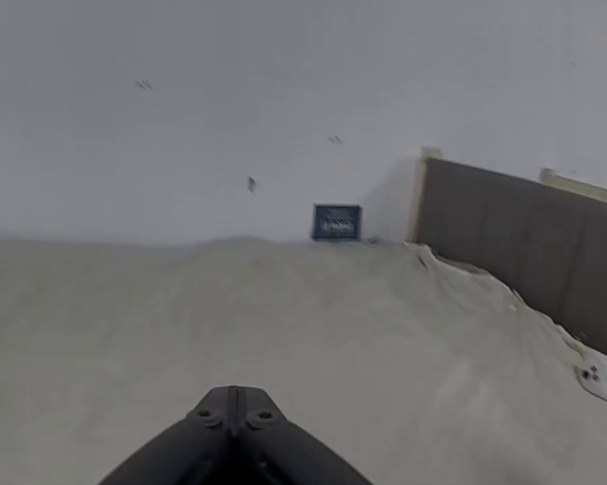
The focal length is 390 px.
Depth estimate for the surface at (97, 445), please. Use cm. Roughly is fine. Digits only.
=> 37
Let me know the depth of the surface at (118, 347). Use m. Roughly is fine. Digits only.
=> 0.56
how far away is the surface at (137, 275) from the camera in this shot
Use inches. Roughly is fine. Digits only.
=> 33
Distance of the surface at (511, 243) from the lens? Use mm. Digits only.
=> 921
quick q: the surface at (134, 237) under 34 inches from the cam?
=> No.
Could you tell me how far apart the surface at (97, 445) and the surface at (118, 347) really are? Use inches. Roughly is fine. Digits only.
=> 8
